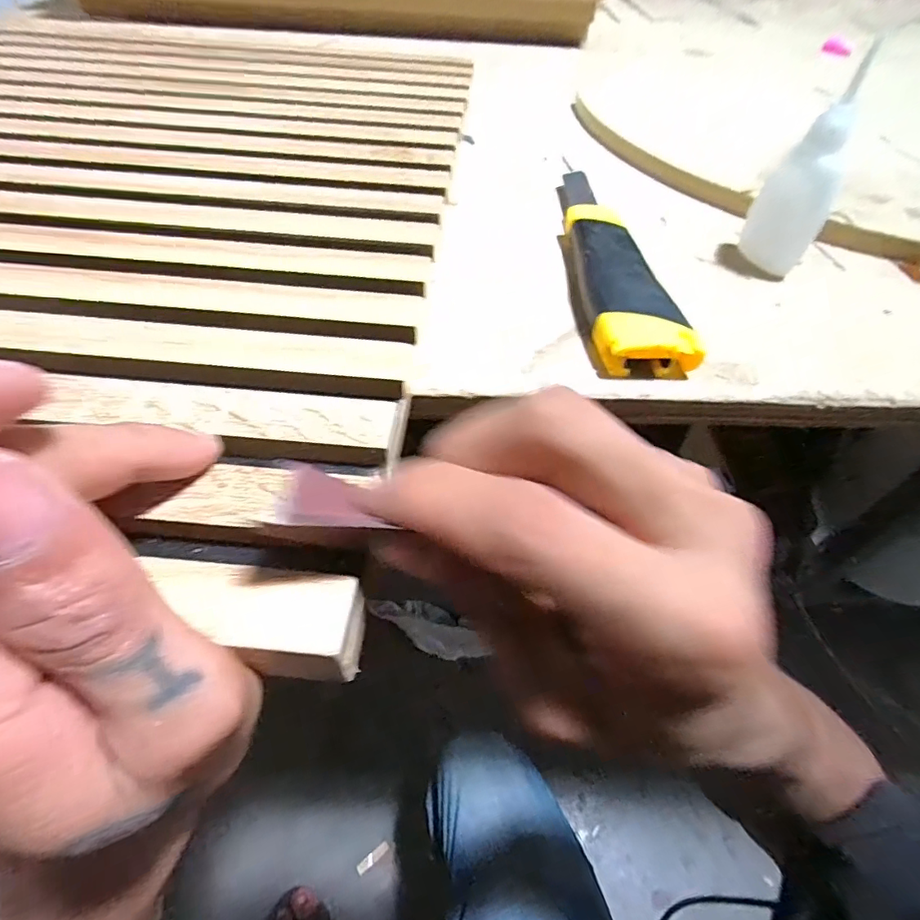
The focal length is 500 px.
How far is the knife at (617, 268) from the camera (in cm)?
26.1
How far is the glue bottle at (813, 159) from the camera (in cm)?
24.1
